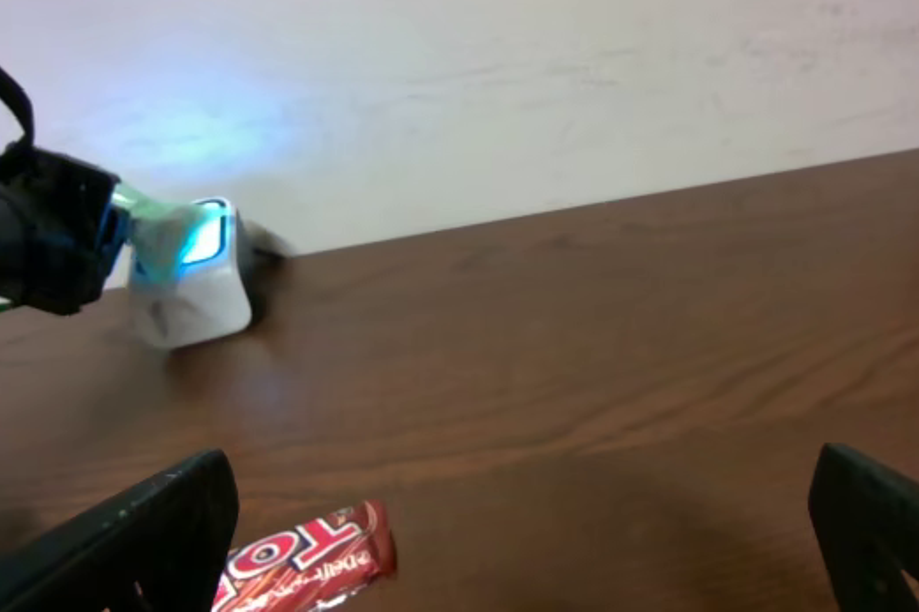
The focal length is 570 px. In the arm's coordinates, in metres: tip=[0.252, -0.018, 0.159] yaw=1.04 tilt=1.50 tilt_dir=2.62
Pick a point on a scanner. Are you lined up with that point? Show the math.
Scanner: at (194, 267)
Spot straight below the gripper: below the picture
Gap right in the picture ≈ -0.276 m
Gap up in the picture ≈ 0.344 m
Picture right, in the arm's axes = (cos(yaw), sin(yaw)) = (cos(1.04), sin(1.04)) = (0.506, 0.862)
Picture up, in the arm's axes = (-sin(yaw), cos(yaw)) = (-0.862, 0.506)
Move = gap right * picture right + gap up * picture up = -0.276 * (0.506, 0.862) + 0.344 * (-0.862, 0.506) = (-0.436, -0.064) m
New position = tip + move = (0.252, -0.018) + (-0.436, -0.064) = (-0.184, -0.082) m
Distance to move = sqrt((-0.436)^2 + (-0.064)^2) = 0.441 m
Lined up (within 0.02 m)? 0.441 >= 0.02, so no
